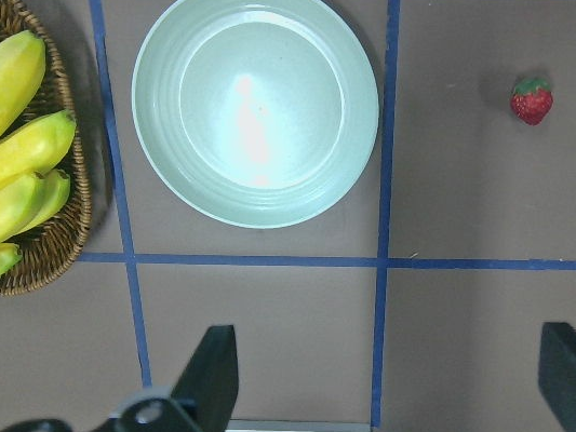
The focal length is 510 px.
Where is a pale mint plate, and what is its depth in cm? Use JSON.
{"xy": [254, 94], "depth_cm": 41.9}
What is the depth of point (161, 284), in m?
0.489
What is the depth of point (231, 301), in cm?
49.4
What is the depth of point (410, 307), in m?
0.494
